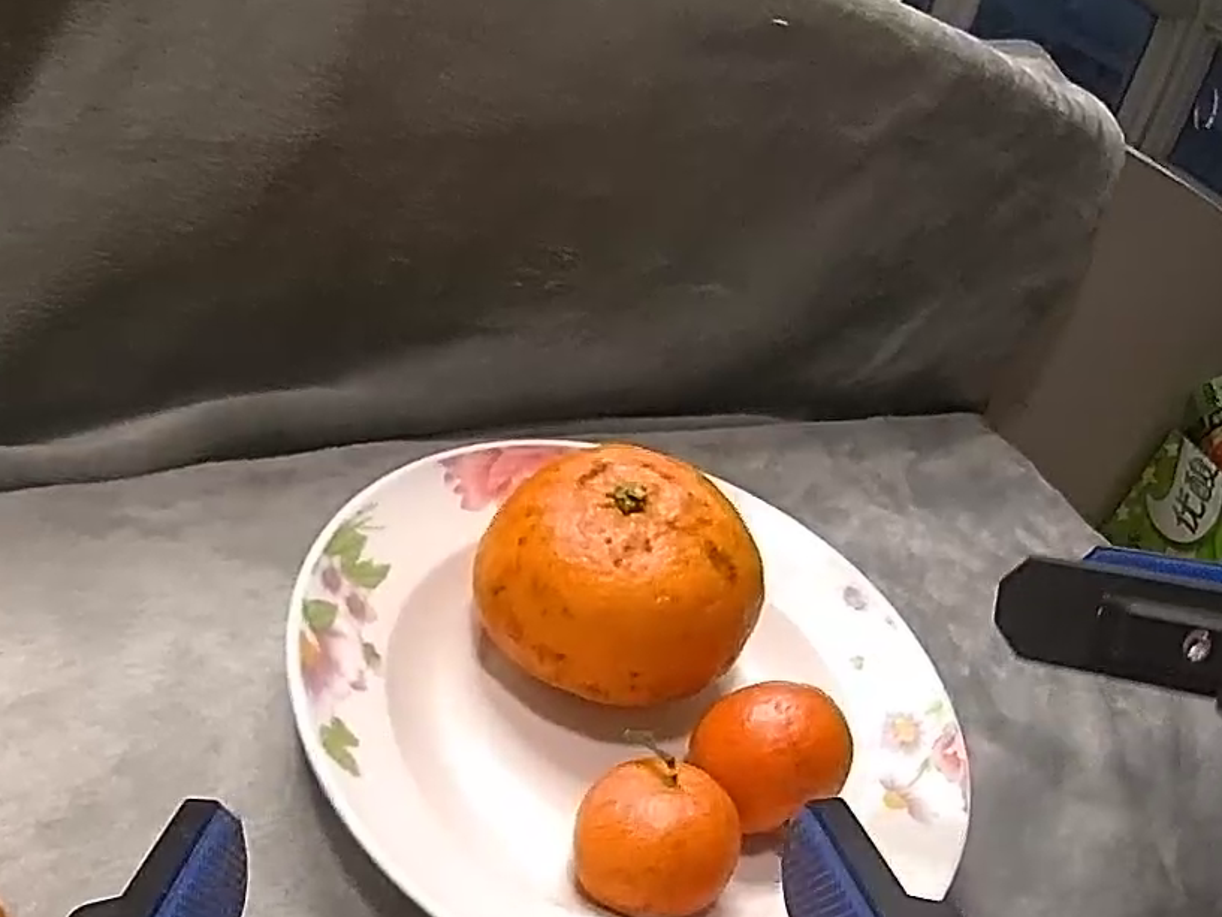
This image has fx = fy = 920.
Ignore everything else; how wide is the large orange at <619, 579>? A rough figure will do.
Just about 69mm.
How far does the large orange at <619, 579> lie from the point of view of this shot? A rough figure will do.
Roughly 209mm from the viewpoint.
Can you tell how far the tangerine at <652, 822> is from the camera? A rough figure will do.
185mm or so.
